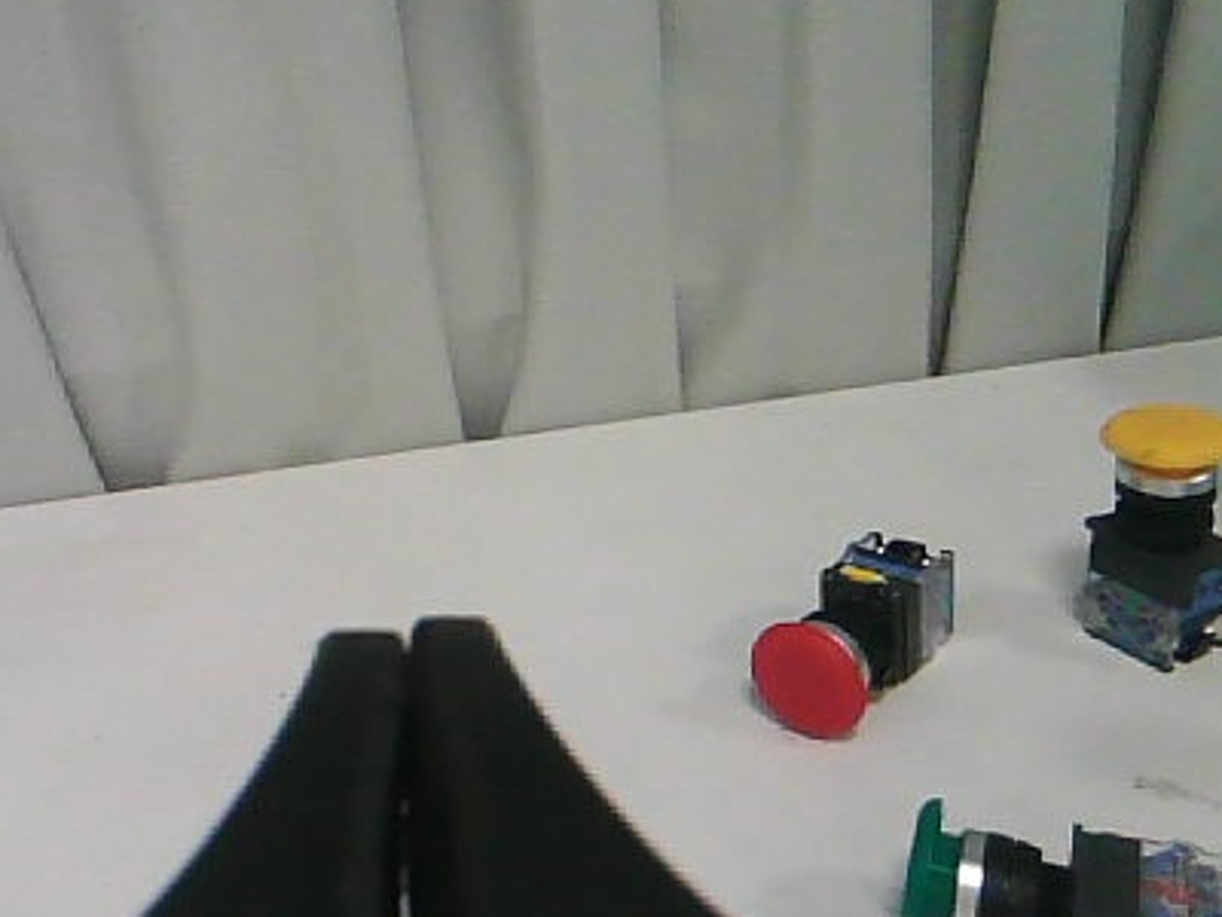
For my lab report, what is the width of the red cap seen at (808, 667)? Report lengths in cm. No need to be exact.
Best guess: 3 centimeters.

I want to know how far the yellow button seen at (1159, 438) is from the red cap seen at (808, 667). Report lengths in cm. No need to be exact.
Estimated: 13 centimeters.

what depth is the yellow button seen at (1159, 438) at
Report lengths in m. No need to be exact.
The yellow button seen at (1159, 438) sits about 0.45 meters away.

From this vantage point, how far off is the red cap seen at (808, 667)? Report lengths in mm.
It's about 440 millimeters away.

